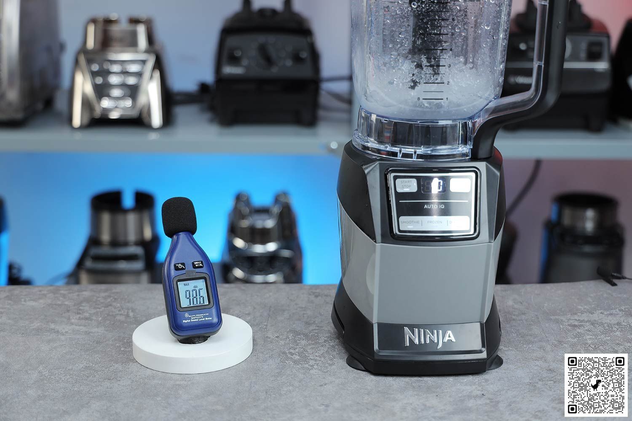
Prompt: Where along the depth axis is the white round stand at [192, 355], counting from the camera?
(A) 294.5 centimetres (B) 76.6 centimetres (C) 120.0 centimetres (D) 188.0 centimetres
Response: C

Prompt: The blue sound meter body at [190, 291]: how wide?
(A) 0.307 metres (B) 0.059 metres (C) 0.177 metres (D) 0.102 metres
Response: B

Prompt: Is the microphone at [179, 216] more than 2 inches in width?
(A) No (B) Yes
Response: A

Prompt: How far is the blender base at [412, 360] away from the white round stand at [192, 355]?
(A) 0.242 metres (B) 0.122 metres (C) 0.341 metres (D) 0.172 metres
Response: A

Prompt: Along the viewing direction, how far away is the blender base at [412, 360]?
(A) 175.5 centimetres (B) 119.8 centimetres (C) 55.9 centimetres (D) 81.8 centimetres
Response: B

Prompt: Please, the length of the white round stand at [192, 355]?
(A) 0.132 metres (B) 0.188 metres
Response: A

